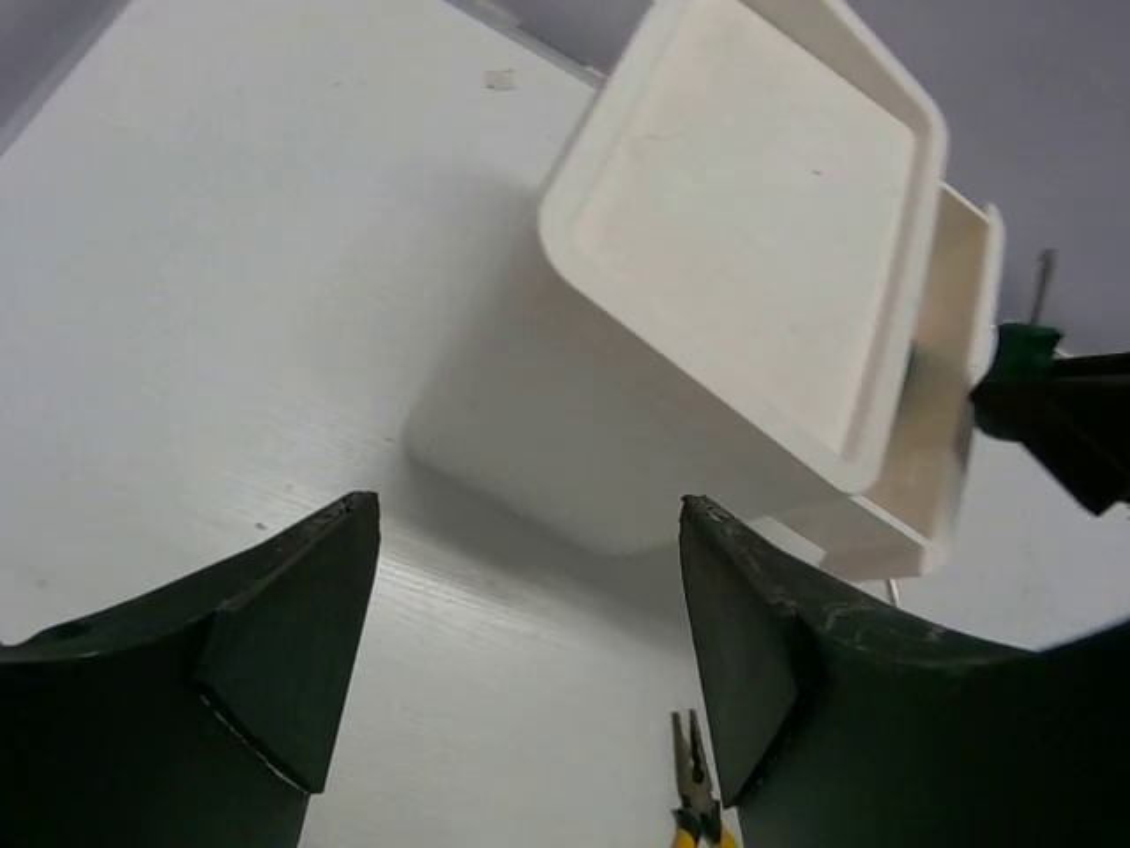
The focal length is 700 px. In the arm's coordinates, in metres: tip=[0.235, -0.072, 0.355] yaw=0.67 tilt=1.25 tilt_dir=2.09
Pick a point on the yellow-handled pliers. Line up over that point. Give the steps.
Yellow-handled pliers: at (700, 811)
Where the gripper would land: (327, 616)
Gap right in the picture ≈ 0.265 m
Gap up in the picture ≈ -0.126 m
Picture right, in the arm's axes = (cos(yaw), sin(yaw)) = (cos(0.67), sin(0.67)) = (0.784, 0.621)
Picture up, in the arm's axes = (-sin(yaw), cos(yaw)) = (-0.621, 0.784)
Move = gap right × picture right + gap up × picture up = 0.265 × (0.784, 0.621) + (-0.126) × (-0.621, 0.784) = (0.286, 0.066) m
New position = tip + move = (0.235, -0.072) + (0.286, 0.066) = (0.521, -0.006) m
Distance to move = √(0.286² + 0.066²) = 0.294 m
Already lined up (within 0.02 m)? 0.294 ≥ 0.02, so no
